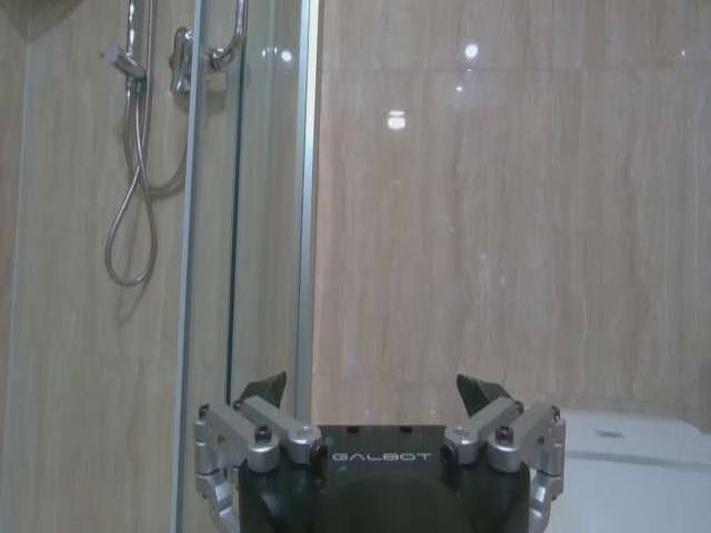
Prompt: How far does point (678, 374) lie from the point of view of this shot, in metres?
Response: 0.791

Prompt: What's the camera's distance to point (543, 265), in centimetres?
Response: 85.6

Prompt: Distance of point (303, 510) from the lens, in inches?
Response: 4.4

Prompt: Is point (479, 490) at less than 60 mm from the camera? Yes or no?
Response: No

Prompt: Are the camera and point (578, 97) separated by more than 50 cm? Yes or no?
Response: Yes

